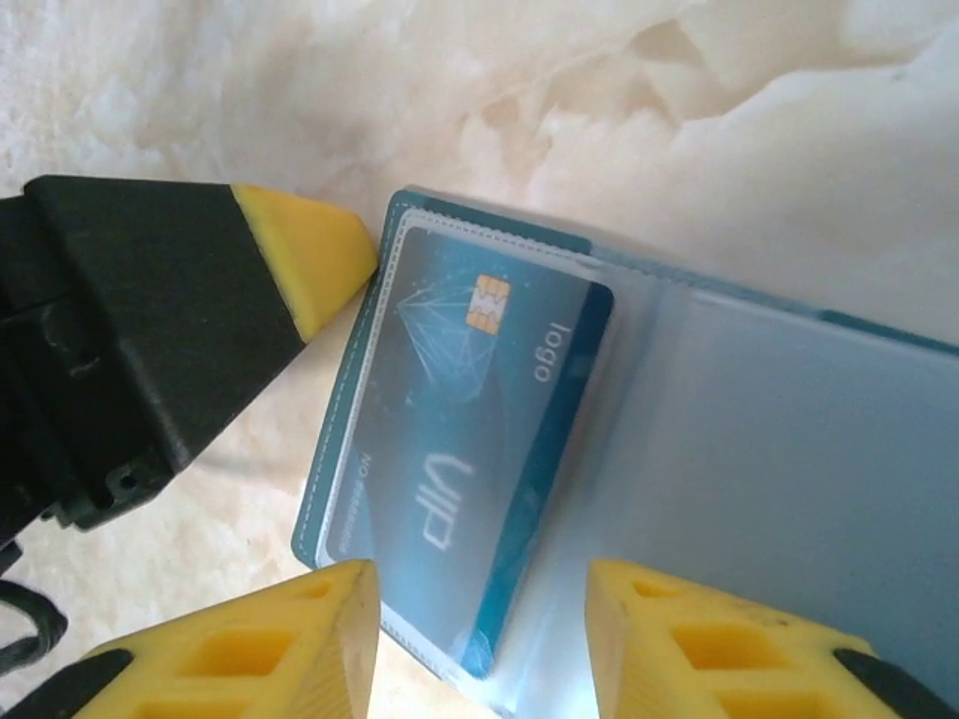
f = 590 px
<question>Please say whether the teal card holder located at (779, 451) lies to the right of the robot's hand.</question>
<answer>Yep.</answer>
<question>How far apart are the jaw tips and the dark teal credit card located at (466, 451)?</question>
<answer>~3.6 cm.</answer>
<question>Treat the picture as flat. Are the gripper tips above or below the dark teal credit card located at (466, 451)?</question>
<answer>Below.</answer>
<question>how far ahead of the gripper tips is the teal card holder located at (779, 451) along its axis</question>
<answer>~1.0 cm.</answer>
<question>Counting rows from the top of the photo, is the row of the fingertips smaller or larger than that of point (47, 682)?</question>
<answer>Smaller.</answer>
